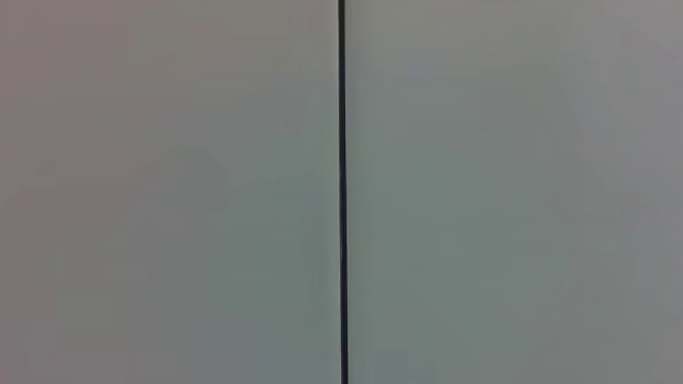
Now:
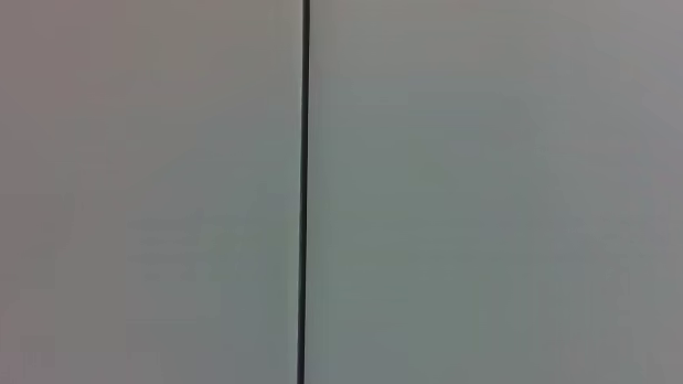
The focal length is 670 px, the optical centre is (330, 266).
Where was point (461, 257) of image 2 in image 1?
[500, 221]
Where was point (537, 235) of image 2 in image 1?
[576, 198]
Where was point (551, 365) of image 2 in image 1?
[590, 325]
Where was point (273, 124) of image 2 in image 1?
[311, 94]
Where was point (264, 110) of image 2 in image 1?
[303, 81]
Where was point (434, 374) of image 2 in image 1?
[474, 336]
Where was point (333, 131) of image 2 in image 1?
[371, 100]
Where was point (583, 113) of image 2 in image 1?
[620, 74]
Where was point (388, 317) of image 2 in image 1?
[429, 281]
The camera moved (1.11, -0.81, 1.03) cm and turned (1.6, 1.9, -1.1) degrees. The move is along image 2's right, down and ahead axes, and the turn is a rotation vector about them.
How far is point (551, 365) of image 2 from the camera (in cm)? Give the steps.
Match in image 1: (590, 325)
Lens distortion: small
Corrected for the turn = (590, 325) rotated by (-1.6, -1.9, 1.1) degrees = (564, 348)
Disparity in y = 348 - 365 = -17 px
Pixels from centre = 348 - 266 = 82 px
Depth = (focal length * move down - pixels from centre * move ahead) / disparity = (670 * (-0.81) - 82 * 1.03) / (-17) = (-542.7 - 84.46) / (-17) = -627.16 / (-17) = 36.9 cm
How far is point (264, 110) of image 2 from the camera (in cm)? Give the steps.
Match in image 1: (303, 81)
Lens distortion: small
Corrected for the turn = (303, 81) rotated by (-1.6, -1.9, 1.1) degrees = (284, 100)
Disparity in x = 284 - 264 = 20 px
Pixels from centre = 284 - 330 = -46 px
Depth = (focal length * move right - pixels from centre * move ahead) / disparity = (670 * 1.11 - (-46) * 1.03) / 20 = (743.7 - (-47.38)) / 20 = 791.08 / 20 = 39.6 cm
